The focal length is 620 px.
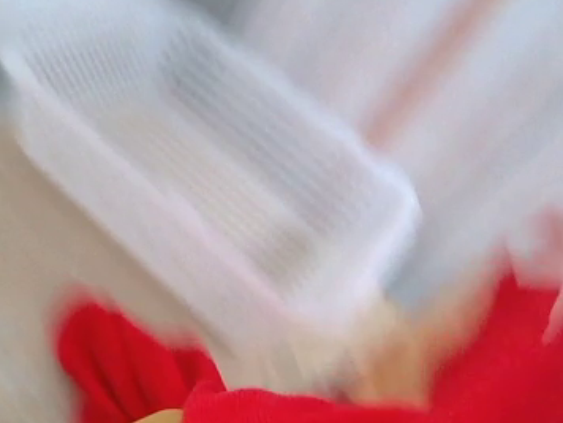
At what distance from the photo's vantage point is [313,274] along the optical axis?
1.997ft

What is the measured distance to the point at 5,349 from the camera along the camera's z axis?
1.309 feet

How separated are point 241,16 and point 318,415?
2.326 feet

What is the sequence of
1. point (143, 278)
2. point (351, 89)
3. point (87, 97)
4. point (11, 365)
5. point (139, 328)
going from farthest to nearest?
point (351, 89) > point (87, 97) > point (143, 278) > point (139, 328) > point (11, 365)

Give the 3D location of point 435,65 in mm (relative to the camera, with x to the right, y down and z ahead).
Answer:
(152, -146, 647)

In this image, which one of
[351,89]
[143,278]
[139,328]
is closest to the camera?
[139,328]

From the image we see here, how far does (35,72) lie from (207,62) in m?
0.199

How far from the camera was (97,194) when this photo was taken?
48.5cm

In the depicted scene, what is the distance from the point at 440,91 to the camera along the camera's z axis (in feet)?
2.138

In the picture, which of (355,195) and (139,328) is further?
(355,195)

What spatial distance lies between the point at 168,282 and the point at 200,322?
0.137ft

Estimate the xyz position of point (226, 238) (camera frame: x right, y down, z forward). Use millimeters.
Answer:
(-53, 25, 585)

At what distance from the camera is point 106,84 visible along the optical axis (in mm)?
621

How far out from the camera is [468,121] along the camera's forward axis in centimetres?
64.7

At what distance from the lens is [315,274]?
23.97 inches

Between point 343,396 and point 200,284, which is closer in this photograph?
point 200,284

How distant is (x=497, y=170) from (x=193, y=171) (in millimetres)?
302

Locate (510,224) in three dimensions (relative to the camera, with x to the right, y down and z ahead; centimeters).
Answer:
(22.6, 1.3, 65.6)

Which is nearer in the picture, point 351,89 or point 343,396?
point 343,396

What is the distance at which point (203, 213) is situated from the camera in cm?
59.3

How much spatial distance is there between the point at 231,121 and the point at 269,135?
46 millimetres

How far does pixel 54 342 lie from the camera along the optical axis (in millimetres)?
416

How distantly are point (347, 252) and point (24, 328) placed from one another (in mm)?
300
